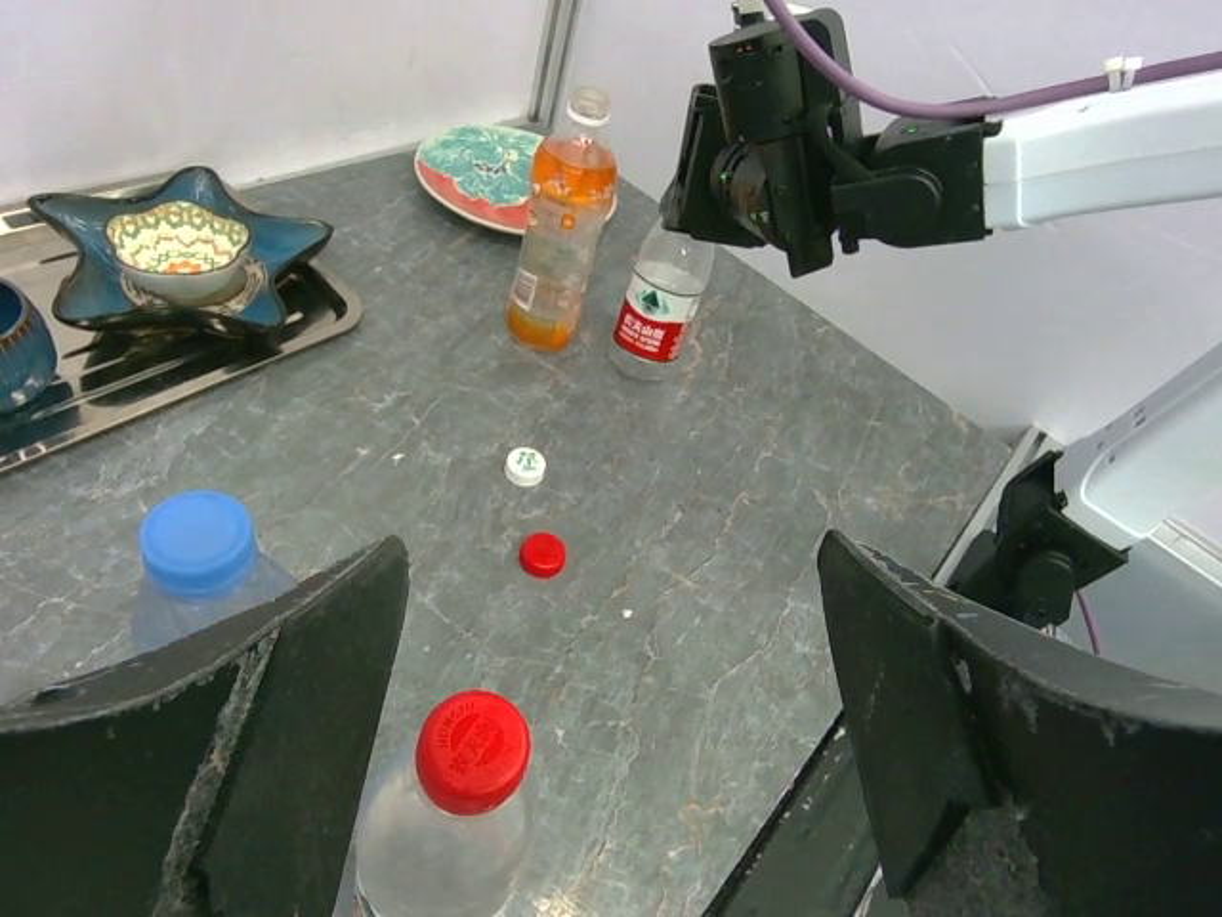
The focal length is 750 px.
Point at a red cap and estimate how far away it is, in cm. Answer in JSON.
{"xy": [472, 749], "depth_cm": 20.7}
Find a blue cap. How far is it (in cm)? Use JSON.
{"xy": [197, 535], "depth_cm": 23.3}
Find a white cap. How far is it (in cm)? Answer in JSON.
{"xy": [524, 463], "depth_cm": 56.7}
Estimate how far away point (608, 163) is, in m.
0.552
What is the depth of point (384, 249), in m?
0.706
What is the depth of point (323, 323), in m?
0.616
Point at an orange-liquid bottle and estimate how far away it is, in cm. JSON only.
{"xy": [575, 170], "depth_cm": 54.3}
